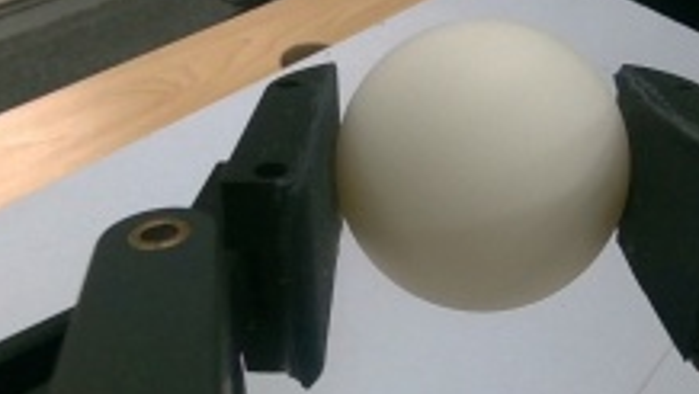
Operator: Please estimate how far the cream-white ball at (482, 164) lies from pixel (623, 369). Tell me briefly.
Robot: Estimated: 26.7 cm.
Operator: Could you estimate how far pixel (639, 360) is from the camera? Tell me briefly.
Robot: Roughly 32.3 cm from the viewpoint.
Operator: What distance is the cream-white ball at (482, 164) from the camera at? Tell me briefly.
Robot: 9.4 cm from the camera.
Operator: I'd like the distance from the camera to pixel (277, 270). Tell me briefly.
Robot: Roughly 8.4 cm from the viewpoint.
